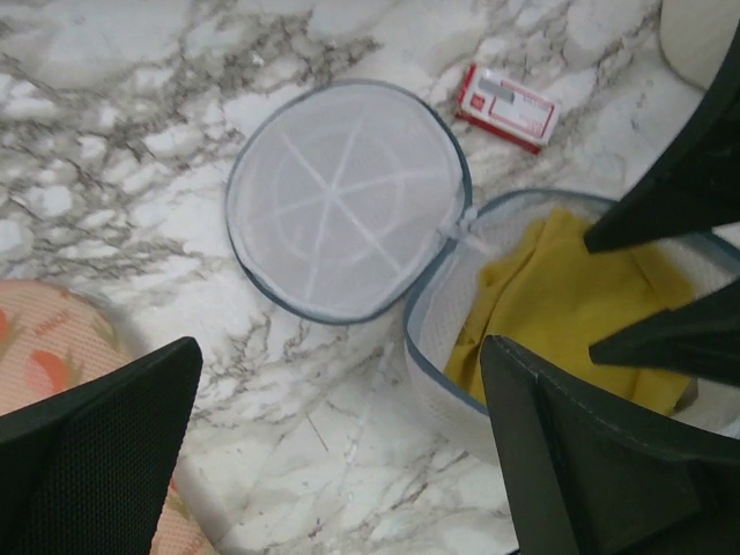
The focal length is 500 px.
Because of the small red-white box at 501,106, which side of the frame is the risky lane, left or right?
right
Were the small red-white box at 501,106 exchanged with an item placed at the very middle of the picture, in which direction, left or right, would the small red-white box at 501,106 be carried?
left
